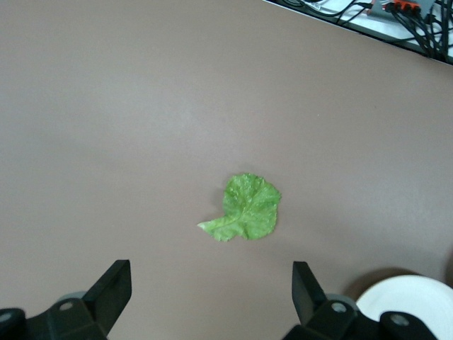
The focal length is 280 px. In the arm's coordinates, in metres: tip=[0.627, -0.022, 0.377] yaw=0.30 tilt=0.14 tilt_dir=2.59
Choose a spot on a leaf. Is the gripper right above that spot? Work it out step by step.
Leaf: at (250, 198)
Spot straight below the gripper: (241, 207)
Gap right in the picture ≈ 0.020 m
Gap up in the picture ≈ 0.016 m
Picture right, in the arm's axes = (cos(yaw), sin(yaw)) = (cos(0.30), sin(0.30)) = (0.955, 0.296)
Picture up, in the arm's axes = (-sin(yaw), cos(yaw)) = (-0.296, 0.955)
Move = gap right · picture right + gap up · picture up = 0.020 · (0.955, 0.296) + 0.016 · (-0.296, 0.955) = (0.014, 0.021) m
New position = tip + move = (0.627, -0.022) + (0.014, 0.021) = (0.641, -0.001) m
Distance to move = √(0.014² + 0.021²) = 0.025 m
Lined up (within 0.02 m)? 0.025 ≥ 0.02, so no
